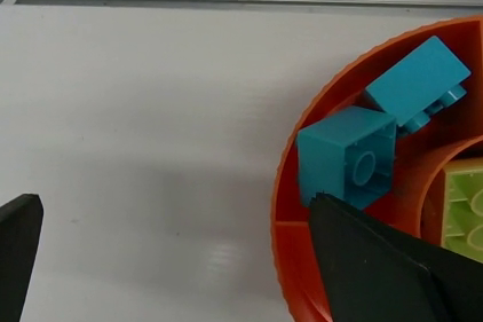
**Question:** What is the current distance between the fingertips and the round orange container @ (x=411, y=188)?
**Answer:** about 8 cm

